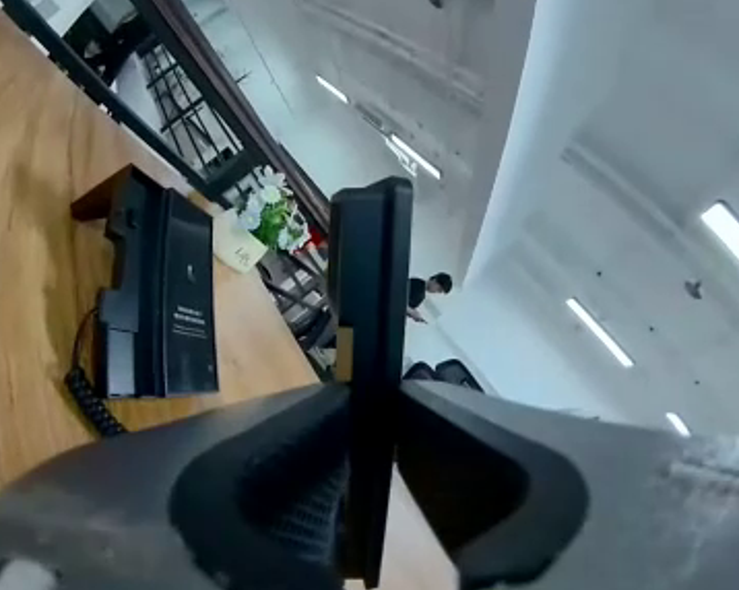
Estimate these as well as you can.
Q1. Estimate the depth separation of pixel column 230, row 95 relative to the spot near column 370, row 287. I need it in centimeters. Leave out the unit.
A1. 47.1

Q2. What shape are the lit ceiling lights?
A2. They are long, thin, straight strips.

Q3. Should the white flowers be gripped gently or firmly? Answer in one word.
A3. Gently

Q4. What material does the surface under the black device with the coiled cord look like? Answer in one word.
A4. Wood

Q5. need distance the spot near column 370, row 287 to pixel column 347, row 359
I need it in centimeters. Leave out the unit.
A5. 2.6

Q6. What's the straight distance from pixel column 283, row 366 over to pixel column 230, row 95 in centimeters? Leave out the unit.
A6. 59.5

